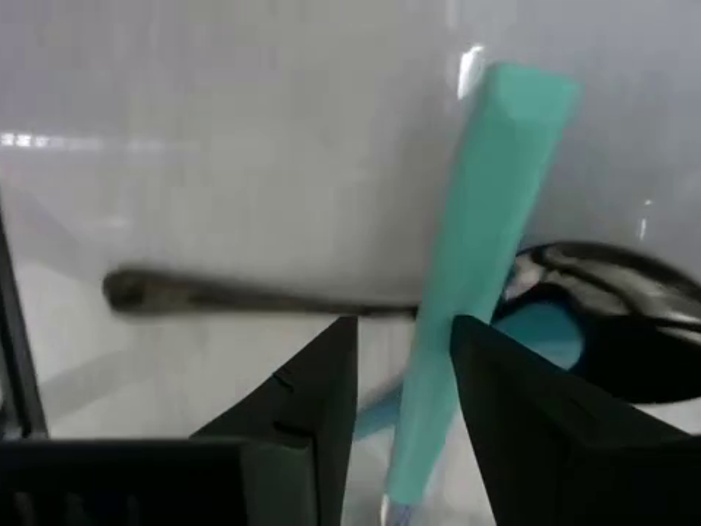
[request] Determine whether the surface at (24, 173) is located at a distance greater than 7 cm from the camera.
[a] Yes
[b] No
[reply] a
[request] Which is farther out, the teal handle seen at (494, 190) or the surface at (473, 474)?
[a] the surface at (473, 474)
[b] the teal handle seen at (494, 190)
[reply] a
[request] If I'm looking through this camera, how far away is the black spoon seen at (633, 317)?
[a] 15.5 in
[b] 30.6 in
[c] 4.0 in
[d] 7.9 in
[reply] c
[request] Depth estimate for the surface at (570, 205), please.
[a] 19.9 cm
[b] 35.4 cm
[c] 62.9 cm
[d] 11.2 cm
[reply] d
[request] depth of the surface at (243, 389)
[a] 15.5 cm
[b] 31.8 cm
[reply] a
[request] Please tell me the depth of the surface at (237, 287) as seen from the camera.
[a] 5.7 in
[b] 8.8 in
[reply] a
